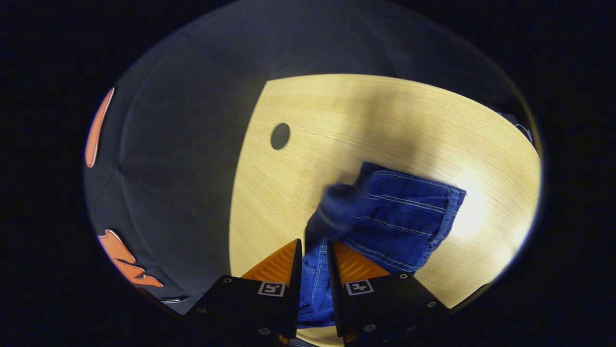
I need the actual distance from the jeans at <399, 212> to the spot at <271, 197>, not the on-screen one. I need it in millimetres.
220 mm
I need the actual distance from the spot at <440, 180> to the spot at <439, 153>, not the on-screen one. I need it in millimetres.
33 mm
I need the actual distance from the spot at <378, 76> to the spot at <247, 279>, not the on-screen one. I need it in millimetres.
277 mm
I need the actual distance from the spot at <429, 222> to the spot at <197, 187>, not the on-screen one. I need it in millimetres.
411 mm
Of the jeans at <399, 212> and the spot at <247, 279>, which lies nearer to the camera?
the spot at <247, 279>
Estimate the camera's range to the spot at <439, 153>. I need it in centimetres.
12 cm
